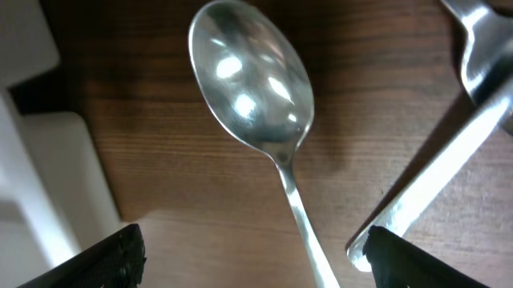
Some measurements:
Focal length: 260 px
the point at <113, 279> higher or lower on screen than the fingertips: lower
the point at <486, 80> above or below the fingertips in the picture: above
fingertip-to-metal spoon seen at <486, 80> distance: 3.9 in
